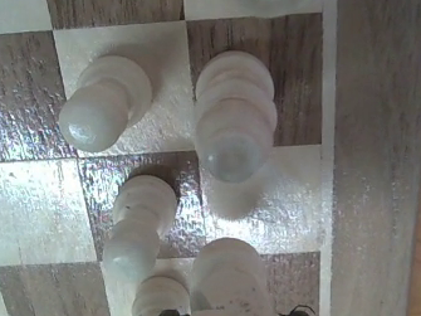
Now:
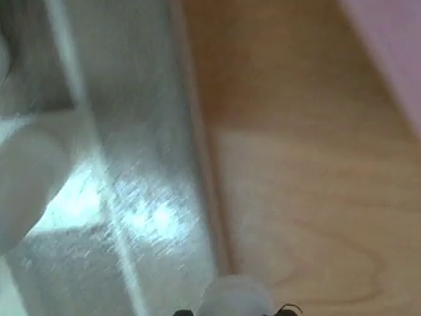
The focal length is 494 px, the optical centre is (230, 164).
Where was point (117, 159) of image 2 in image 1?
[344, 195]
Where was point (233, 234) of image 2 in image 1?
hidden
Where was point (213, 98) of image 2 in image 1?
hidden
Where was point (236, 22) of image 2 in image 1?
out of view
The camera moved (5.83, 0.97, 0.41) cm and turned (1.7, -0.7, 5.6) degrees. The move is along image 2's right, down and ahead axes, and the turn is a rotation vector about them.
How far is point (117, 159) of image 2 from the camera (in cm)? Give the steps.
Same point in image 1: (344, 195)
Lens distortion: small
Without the rotation = (344, 195) rotated by (-1.7, 0.7, -5.6) degrees = (354, 198)
Shift in x = 354 - 117 = 237 px
Pixels from centre = 354 - 230 = 124 px
Depth = (focal length * move right - pixels from centre * move ahead) / shift = (494 * 5.83 - 124 * 0.41) / 237 = (2880.02 - 50.84) / 237 = 2829.18 / 237 = 11.9 cm
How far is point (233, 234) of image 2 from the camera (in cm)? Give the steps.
Same point in image 1: hidden, so can't triangulate
Estimated depth: about 15.5 cm
